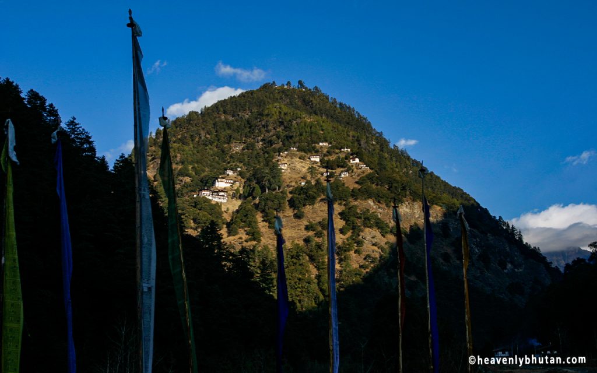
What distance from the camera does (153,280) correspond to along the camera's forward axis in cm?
927

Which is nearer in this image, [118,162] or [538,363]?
[538,363]

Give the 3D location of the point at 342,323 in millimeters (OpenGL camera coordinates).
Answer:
(5630, -17486, -65938)

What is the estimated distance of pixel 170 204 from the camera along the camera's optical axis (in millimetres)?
10570

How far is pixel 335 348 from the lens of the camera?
14.0 meters

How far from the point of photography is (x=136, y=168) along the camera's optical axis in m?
9.57

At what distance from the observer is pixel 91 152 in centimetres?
4147

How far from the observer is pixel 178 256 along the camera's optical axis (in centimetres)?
1020

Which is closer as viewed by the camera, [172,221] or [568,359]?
[172,221]

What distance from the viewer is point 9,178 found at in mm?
10523

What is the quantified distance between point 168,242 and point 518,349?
2444 inches

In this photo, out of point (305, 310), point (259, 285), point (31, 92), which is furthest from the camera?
point (305, 310)

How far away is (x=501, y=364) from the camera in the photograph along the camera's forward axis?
3609 centimetres

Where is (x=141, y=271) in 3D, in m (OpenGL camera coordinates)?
(-2.77, -1.51, -9.12)

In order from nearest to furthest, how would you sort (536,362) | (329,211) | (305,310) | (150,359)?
1. (150,359)
2. (329,211)
3. (536,362)
4. (305,310)

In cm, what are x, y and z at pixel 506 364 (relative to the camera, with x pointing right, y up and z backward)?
(1550, -1328, -3844)

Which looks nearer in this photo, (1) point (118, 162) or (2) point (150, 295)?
(2) point (150, 295)

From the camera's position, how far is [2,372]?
9.39 metres

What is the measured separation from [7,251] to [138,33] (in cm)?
496

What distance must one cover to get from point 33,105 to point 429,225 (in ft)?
106

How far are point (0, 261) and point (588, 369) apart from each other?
31293mm

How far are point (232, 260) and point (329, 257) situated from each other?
36.3 meters

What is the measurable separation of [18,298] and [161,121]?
14.3 feet
